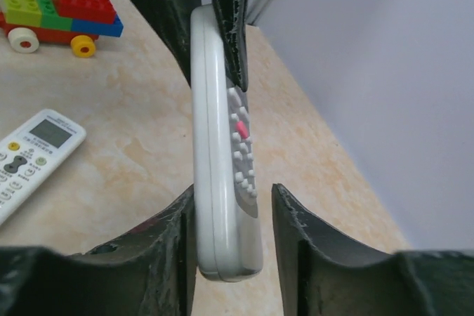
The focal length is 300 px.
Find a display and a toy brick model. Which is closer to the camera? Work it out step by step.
Display: at (45, 130), depth ~ 29.1 cm
Toy brick model: at (69, 19), depth ~ 36.0 cm
Depths: 29.1 < 36.0
Closer: display
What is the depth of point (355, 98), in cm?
66.3
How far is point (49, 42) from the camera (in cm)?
38.1
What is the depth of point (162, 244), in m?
0.08
